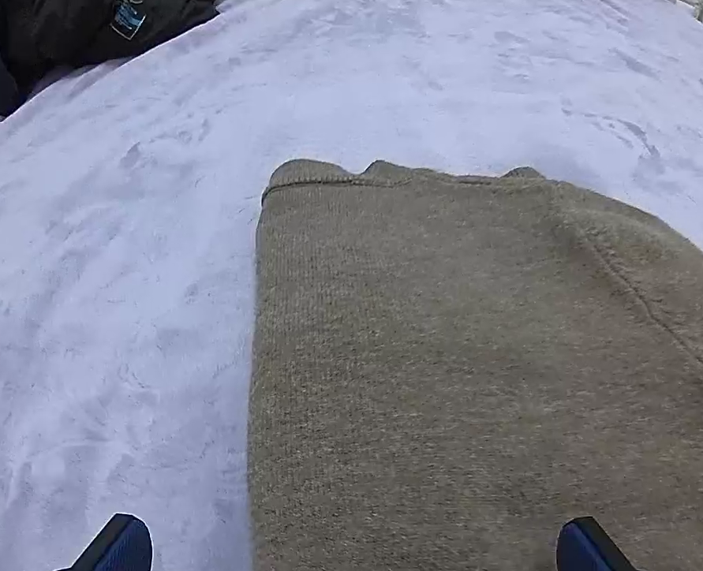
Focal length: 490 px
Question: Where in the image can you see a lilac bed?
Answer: (70, 313)

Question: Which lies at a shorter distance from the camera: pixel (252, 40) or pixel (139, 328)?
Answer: Out of pixel (252, 40) and pixel (139, 328), closest to the camera is pixel (139, 328).

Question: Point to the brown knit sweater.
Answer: (472, 440)

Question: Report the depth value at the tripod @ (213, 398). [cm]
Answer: This photo doesn't show any tripod.

